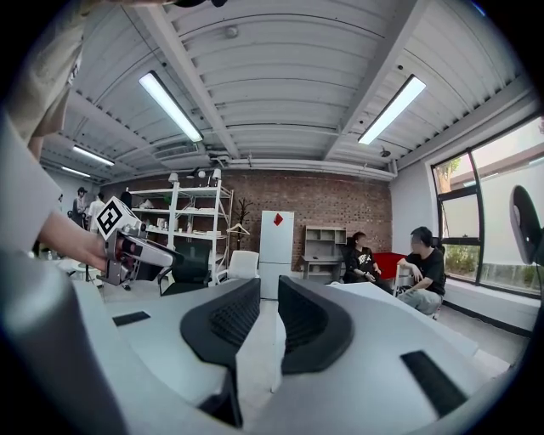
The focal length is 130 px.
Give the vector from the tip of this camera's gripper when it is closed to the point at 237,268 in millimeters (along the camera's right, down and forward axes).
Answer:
(-527, 788, 1798)

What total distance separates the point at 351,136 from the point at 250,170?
2225 millimetres

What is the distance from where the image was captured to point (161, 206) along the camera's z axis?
2855 millimetres

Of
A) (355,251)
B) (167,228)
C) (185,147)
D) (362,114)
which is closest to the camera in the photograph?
(362,114)

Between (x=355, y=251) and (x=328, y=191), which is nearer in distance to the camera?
(x=355, y=251)

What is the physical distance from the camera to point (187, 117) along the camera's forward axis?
1.270 metres

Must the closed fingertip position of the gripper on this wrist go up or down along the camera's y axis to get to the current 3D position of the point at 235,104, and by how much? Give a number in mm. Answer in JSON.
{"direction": "up", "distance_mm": 1665}

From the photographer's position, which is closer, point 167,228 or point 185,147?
point 185,147

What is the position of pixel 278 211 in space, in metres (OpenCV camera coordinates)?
(0.112, -0.060, 2.094)

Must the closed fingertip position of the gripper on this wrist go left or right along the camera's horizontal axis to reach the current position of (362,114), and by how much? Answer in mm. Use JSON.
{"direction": "right", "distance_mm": 1363}

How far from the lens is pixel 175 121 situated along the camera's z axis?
126.7cm

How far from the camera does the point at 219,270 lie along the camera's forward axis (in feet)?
7.558

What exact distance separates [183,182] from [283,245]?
3.019m

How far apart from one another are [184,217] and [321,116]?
353.3 centimetres

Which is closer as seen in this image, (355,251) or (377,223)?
(355,251)

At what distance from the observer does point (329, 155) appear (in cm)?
239.3

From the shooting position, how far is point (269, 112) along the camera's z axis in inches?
64.93

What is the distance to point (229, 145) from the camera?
2308 millimetres

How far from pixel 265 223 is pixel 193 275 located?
1311 millimetres

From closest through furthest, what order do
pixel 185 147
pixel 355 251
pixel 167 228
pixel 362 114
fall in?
1. pixel 362 114
2. pixel 355 251
3. pixel 185 147
4. pixel 167 228

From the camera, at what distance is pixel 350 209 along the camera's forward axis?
105.10 inches

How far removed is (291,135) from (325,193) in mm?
1427

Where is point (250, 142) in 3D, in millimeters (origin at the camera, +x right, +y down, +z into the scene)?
(-440, -1526, 2443)

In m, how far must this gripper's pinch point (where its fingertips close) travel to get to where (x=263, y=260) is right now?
2.051

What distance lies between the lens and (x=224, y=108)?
5.046 ft

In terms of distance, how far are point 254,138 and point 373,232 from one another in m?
3.386

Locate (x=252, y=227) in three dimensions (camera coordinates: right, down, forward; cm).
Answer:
(-40.2, 25.2, 274.1)
